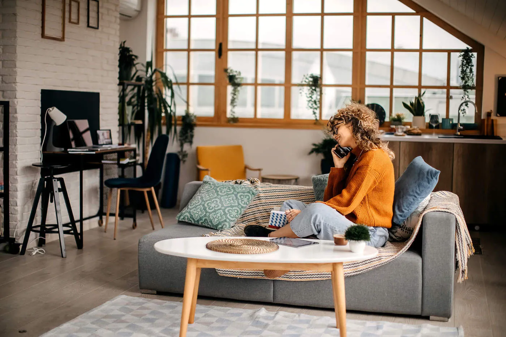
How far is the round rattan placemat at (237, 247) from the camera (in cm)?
271.3
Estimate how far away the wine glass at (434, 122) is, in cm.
642.2
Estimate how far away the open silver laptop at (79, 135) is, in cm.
532.8
